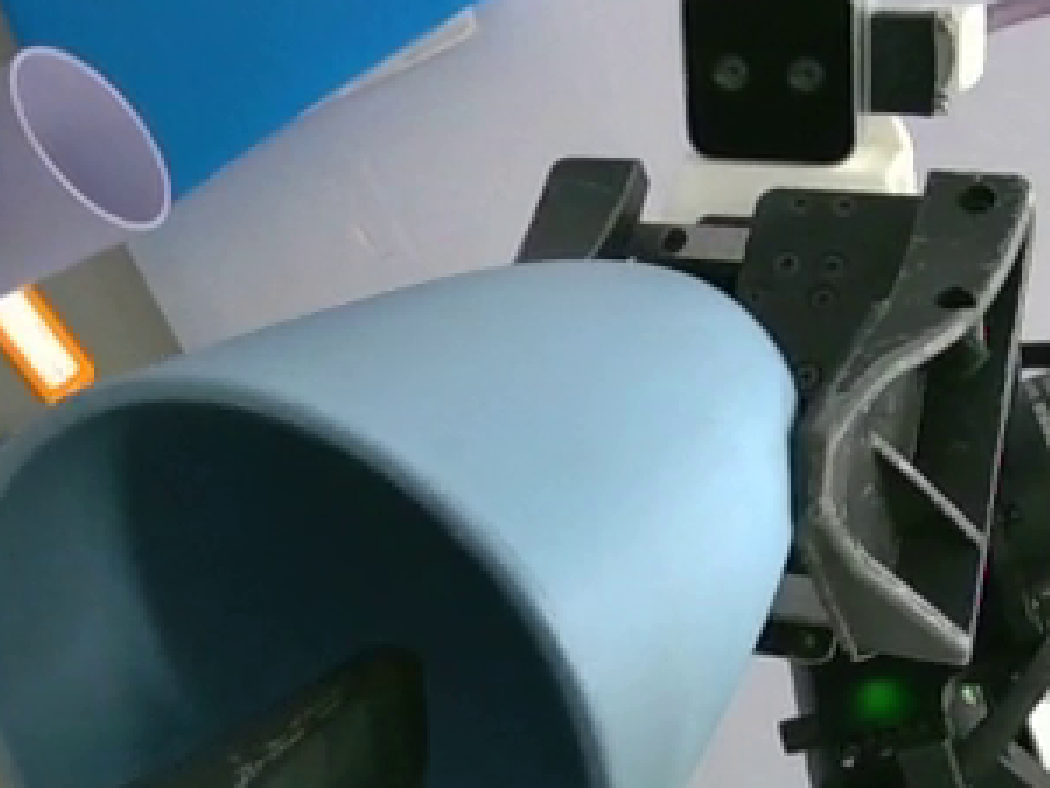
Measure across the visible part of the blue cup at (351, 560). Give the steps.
Real size ~ 7.1 cm
Edge pixels: (72, 402), (697, 756)
Size in pixels = sqrt((697 - 72)**2 + (756 - 402)**2) = 718 px
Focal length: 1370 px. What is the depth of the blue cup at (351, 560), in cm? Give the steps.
Depth = focal length * real size / size in pixels = 1370 * 7.1 / 718 = 13.5 cm
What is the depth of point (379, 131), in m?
0.828
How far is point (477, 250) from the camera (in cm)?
83.2
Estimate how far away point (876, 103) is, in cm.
32.2
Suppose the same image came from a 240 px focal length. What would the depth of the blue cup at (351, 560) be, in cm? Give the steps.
Depth = focal length * real size / size in pixels = 240 * 7.1 / 718 = 2.4 cm
